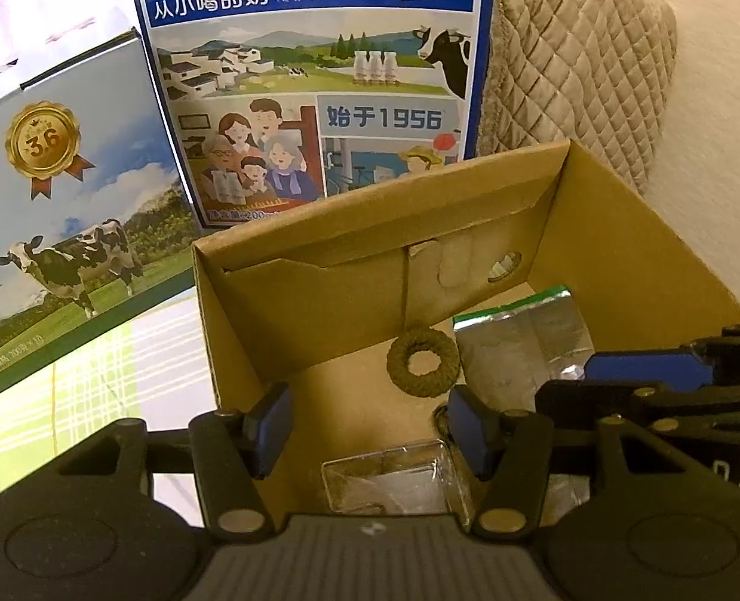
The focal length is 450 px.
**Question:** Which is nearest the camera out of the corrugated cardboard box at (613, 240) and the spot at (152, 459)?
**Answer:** The spot at (152, 459) is closer.

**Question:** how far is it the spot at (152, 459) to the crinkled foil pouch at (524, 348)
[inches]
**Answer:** ~8.5 inches

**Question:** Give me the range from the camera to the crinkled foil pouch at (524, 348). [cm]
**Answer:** The depth is 25.0 centimetres.

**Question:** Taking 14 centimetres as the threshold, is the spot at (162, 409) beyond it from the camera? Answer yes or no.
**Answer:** yes

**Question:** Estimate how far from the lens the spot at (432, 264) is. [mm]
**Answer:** Around 255 millimetres.

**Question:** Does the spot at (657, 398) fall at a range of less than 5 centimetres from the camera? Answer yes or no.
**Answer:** no

